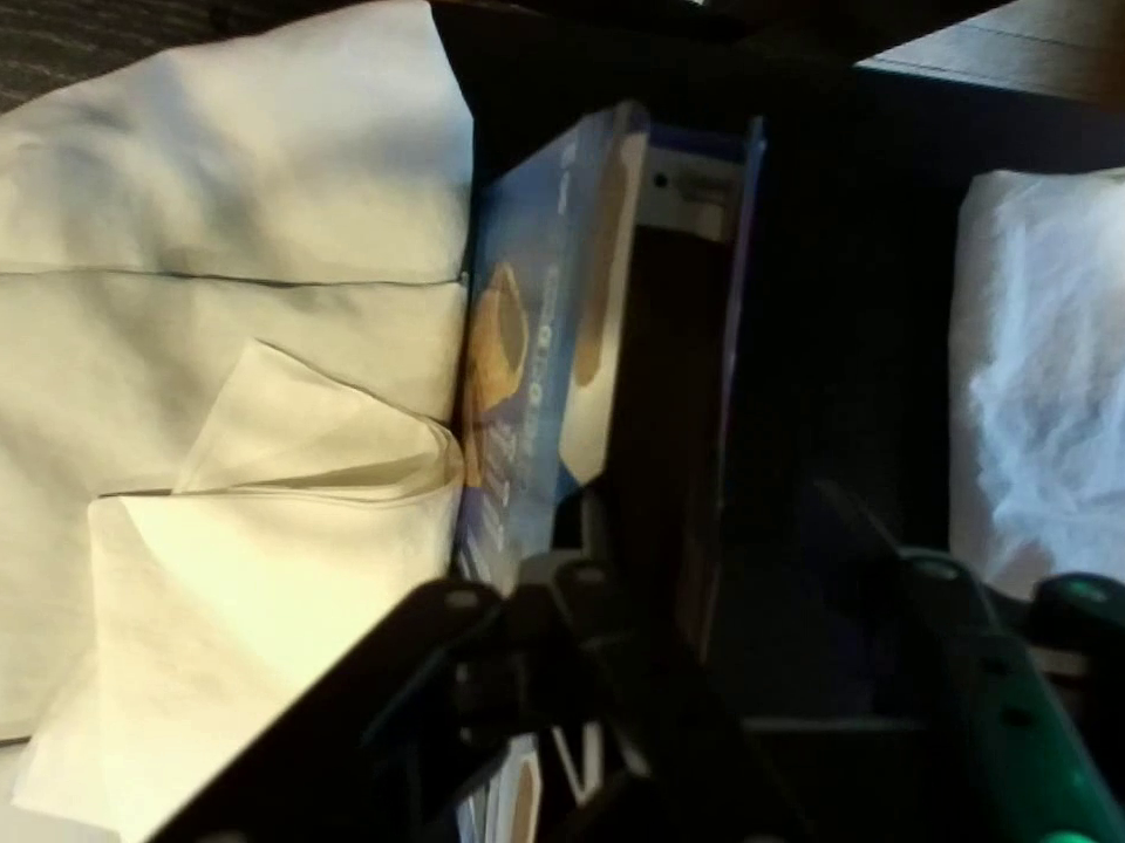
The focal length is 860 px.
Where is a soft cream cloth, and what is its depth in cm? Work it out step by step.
Location: (257, 566)
Opposite edges: (22, 781), (396, 410)
Apparent size = √((396 − 22)² + (781 − 410)²) = 527 px
Actual size ≈ 16.3 cm
Depth = focal length × actual size / apparent size = 860 × 16.3 / 527 = 26.6 cm
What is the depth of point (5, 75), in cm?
26.7
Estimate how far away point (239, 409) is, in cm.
27.4
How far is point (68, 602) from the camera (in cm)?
26.9
